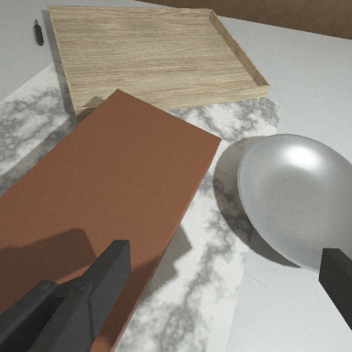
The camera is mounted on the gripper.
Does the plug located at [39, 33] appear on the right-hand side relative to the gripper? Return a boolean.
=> False
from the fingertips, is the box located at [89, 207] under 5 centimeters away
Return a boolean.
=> False
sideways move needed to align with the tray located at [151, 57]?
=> From here, 10.0 centimeters left.
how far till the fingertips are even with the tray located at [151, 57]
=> Around 28.5 centimeters to go.
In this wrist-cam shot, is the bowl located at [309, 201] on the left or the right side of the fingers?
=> Looks like right.
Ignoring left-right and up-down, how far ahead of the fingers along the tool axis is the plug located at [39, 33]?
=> About 24.8 centimeters along the axis.
